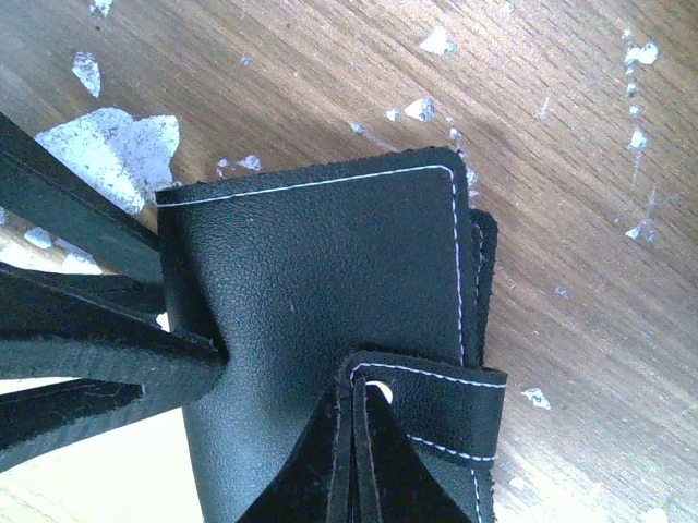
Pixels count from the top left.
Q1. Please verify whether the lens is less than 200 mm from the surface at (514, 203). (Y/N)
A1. Y

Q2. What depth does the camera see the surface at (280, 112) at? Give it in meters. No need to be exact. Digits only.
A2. 0.10

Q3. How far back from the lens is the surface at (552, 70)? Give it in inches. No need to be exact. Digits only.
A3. 4

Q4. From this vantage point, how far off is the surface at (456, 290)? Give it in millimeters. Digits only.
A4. 90

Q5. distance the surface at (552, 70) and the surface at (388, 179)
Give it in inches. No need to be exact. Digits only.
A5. 2

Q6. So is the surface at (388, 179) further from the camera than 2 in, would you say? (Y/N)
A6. Y

